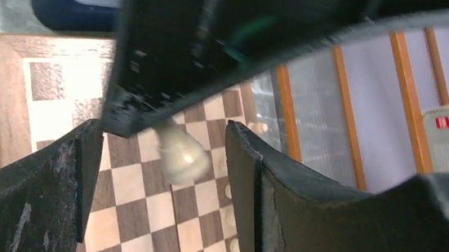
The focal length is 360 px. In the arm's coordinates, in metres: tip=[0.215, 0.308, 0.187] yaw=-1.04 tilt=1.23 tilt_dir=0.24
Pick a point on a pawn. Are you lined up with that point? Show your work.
Pawn: at (186, 161)
Going straight down, the gripper lands at: (29, 152)
Error right in the image ≈ -0.006 m, ignoring height (the point only appears right of the landing spot because of the viewpoint)
Error up in the image ≈ -0.014 m
Image right, in the arm's axes = (cos(yaw), sin(yaw)) = (cos(-1.04), sin(-1.04)) = (0.506, -0.862)
Image up, in the arm's axes = (-sin(yaw), cos(yaw)) = (0.862, 0.506)
Move = error right × image right + error up × image up = -0.006 × (0.506, -0.862) + (-0.014) × (0.862, 0.506) = (-0.015, -0.002) m
Target = tip + move = (0.215, 0.308) + (-0.015, -0.002) = (0.200, 0.306) m
Distance to move = √((-0.015)² + (-0.002)²) = 0.015 m
Lined up (within 0.02 m)? 0.015 < 0.02, so yes
